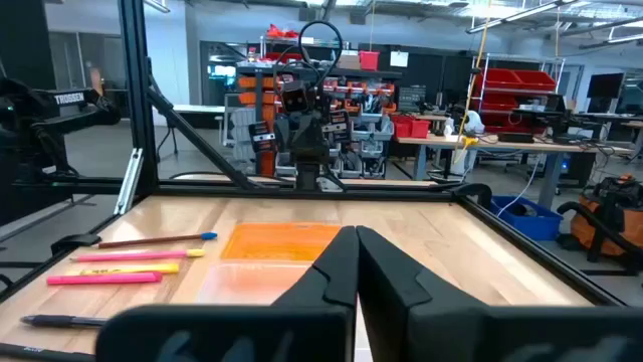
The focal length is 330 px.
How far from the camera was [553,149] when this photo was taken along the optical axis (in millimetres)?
2237

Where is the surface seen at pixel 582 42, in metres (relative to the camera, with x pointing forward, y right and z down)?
(4.317, 3.468, -1.866)

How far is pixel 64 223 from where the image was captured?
2.374m

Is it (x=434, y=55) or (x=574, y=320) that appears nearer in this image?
(x=574, y=320)

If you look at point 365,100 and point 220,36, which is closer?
point 365,100

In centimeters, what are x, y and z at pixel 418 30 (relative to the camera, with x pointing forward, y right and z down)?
(432.6, 127.5, -202.2)

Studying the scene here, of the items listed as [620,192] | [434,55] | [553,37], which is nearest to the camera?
[620,192]

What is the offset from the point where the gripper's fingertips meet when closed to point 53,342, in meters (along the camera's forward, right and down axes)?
(0.208, -0.275, 0.138)

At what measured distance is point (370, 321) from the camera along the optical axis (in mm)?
85

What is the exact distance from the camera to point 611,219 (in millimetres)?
2027

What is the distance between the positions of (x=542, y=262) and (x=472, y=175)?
3.335 meters

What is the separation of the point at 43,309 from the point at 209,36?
15.213 feet

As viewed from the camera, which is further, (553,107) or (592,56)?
(592,56)

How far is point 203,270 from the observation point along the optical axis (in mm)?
452

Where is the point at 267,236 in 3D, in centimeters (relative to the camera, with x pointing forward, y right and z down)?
(53.5, -9.0, 8.9)

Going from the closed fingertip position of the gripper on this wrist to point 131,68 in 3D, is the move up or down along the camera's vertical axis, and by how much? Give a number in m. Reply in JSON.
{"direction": "up", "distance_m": 0.245}

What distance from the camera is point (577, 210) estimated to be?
7.111 feet

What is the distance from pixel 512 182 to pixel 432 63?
166.7cm

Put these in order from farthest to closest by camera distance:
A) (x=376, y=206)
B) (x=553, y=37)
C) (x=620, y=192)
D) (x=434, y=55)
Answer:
1. (x=553, y=37)
2. (x=434, y=55)
3. (x=620, y=192)
4. (x=376, y=206)

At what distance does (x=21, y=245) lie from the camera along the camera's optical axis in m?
2.029

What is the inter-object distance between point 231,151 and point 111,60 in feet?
8.981

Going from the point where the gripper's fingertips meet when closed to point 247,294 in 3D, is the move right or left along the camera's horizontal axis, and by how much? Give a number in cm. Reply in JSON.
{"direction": "left", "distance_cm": 10.3}

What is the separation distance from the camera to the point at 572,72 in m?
4.357

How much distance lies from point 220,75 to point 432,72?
8.987 feet

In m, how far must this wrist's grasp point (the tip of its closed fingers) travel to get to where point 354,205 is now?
0.624

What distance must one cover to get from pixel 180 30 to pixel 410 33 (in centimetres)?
303.6

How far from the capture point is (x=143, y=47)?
644 mm
